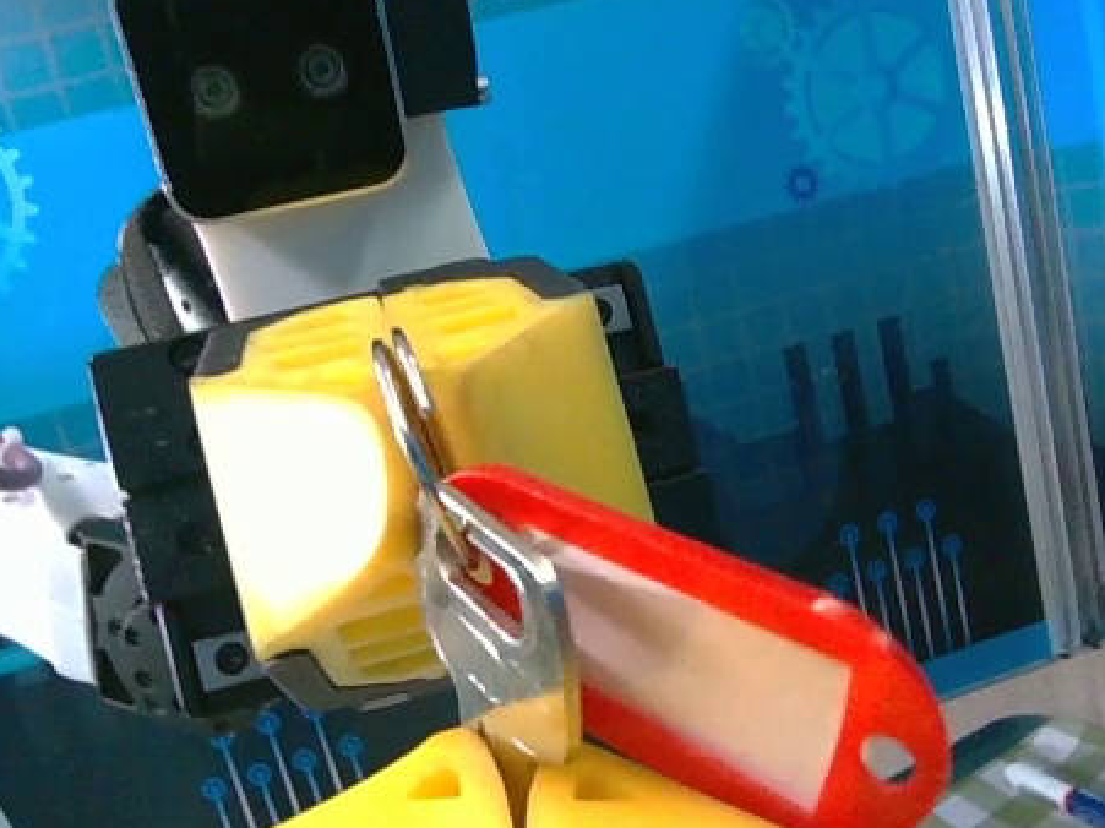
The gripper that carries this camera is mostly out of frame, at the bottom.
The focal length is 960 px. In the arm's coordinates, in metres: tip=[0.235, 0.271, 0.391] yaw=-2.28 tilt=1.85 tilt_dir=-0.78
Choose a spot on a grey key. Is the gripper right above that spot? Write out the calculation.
Grey key: at (501, 633)
Spot straight below the gripper: (522, 789)
Offset right in the picture ≈ 0.003 m
Offset up in the picture ≈ -0.011 m (measured in the arm's xy plane; from this camera angle, the point appears above the landing spot)
Picture right, in the arm's axes = (cos(yaw), sin(yaw)) = (cos(-2.28), sin(-2.28)) = (-0.651, -0.759)
Picture up, in the arm's axes = (-sin(yaw), cos(yaw)) = (0.759, -0.651)
Move = offset right × picture right + offset up × picture up = 0.003 × (-0.651, -0.759) + (-0.011) × (0.759, -0.651) = (-0.010, 0.005) m
New position = tip + move = (0.235, 0.271) + (-0.010, 0.005) = (0.225, 0.276) m
Distance to move = √((-0.010)² + 0.005²) = 0.011 m
Lined up (within 0.02 m)? 0.011 < 0.02, so yes
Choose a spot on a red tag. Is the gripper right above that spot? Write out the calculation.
Red tag: at (750, 669)
Spot straight below the gripper: (522, 789)
Offset right in the picture ≈ 0.021 m
Offset up in the picture ≈ -0.019 m (measured in the arm's xy plane; from this camera angle, the point appears above the landing spot)
Picture right, in the arm's axes = (cos(yaw), sin(yaw)) = (cos(-2.28), sin(-2.28)) = (-0.651, -0.759)
Picture up, in the arm's axes = (-sin(yaw), cos(yaw)) = (0.759, -0.651)
Move = offset right × picture right + offset up × picture up = 0.021 × (-0.651, -0.759) + (-0.019) × (0.759, -0.651) = (-0.028, -0.004) m
New position = tip + move = (0.235, 0.271) + (-0.028, -0.004) = (0.207, 0.267) m
Distance to move = √((-0.028)² + (-0.004)²) = 0.028 m
Lined up (within 0.02 m)? 0.028 ≥ 0.02, so no
